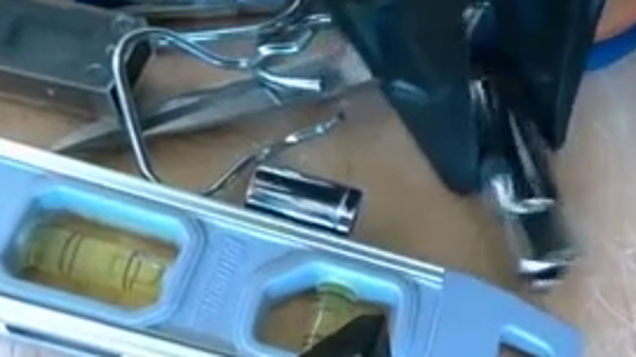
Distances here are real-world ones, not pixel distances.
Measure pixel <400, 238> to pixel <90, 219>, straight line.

I'd say 0.074m.

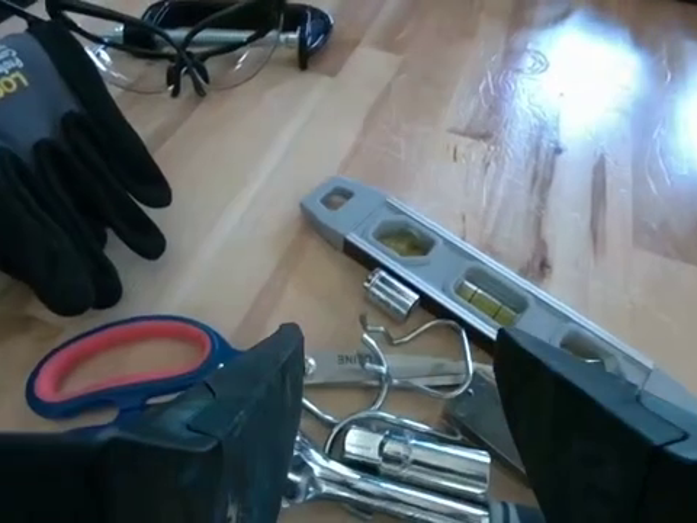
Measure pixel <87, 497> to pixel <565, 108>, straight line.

I'd say 0.391m.

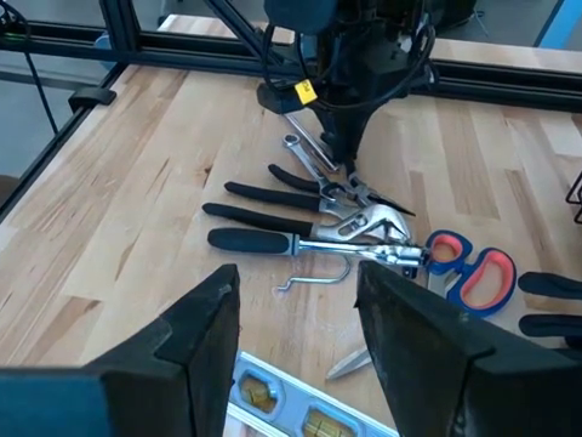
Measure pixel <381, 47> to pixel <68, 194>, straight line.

I'd say 0.341m.

